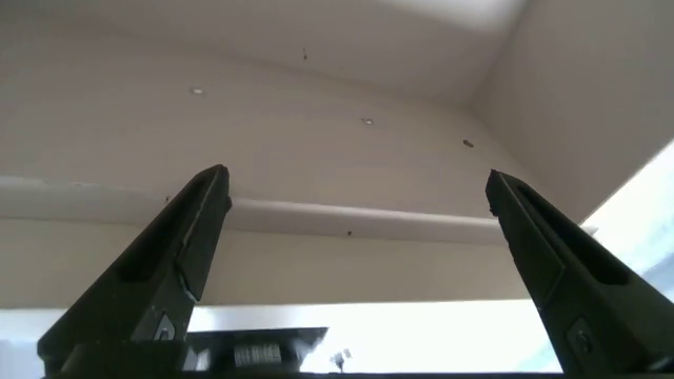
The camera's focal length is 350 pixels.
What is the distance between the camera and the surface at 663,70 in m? roughly 0.165 m
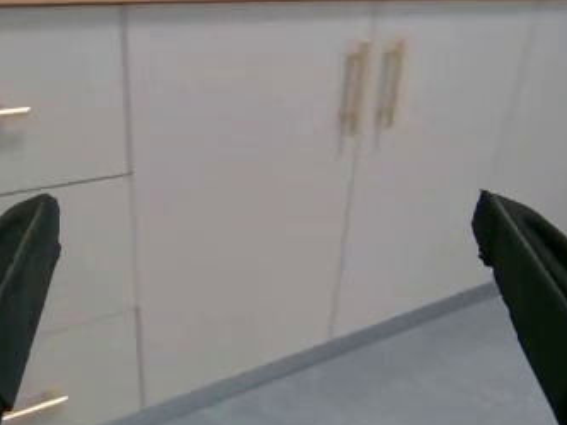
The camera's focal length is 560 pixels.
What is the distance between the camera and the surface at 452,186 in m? roughly 1.157 m
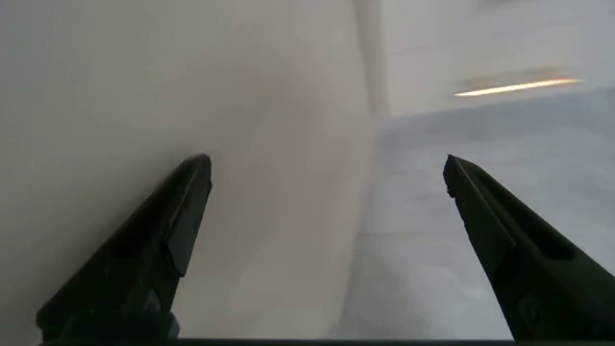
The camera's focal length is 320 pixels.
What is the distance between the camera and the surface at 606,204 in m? roughly 0.590 m
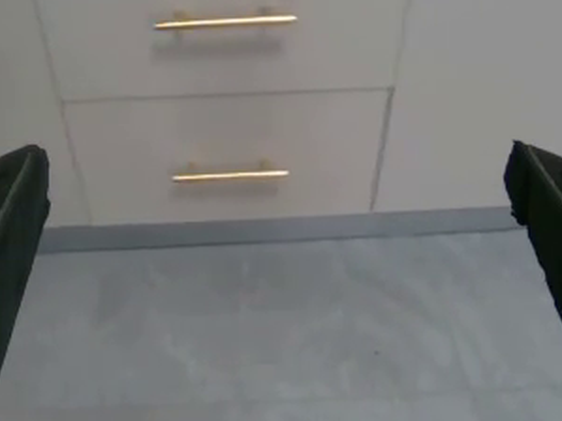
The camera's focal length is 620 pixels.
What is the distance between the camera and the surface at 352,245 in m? roughly 0.974 m
